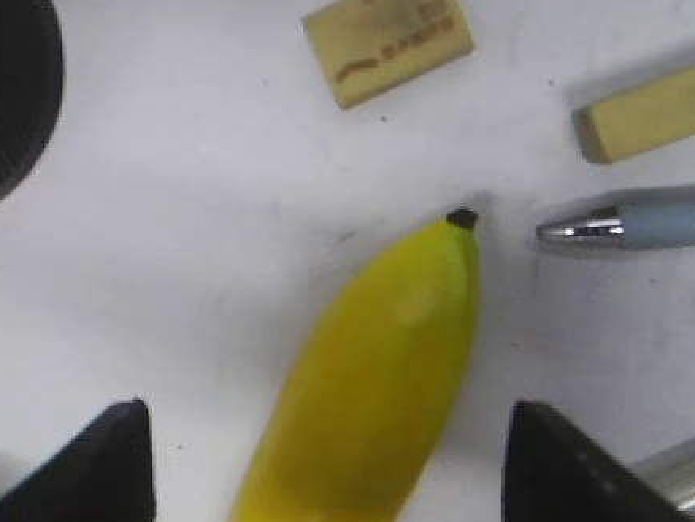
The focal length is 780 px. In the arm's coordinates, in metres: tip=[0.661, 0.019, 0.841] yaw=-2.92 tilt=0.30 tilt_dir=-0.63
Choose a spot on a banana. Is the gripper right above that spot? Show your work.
Banana: pixel (378, 372)
Where the gripper would land: (365, 390)
Gap right in the image ≈ 0.003 m
Gap up in the image ≈ 0.004 m
Image right, in the arm's axes = (cos(yaw), sin(yaw)) = (cos(-2.92), sin(-2.92)) = (-0.976, -0.220)
Image up, in the arm's axes = (-sin(yaw), cos(yaw)) = (0.220, -0.976)
Move = gap right × image right + gap up × image up = 0.003 × (-0.976, -0.220) + 0.004 × (0.220, -0.976) = (-0.002, -0.005) m
Goal = tip + move = (0.661, 0.019) + (-0.002, -0.005) = (0.659, 0.014) m
Distance to move = √((-0.002)² + (-0.005)²) = 0.005 m
Lined up (within 0.02 m)? 0.005 < 0.02, so yes
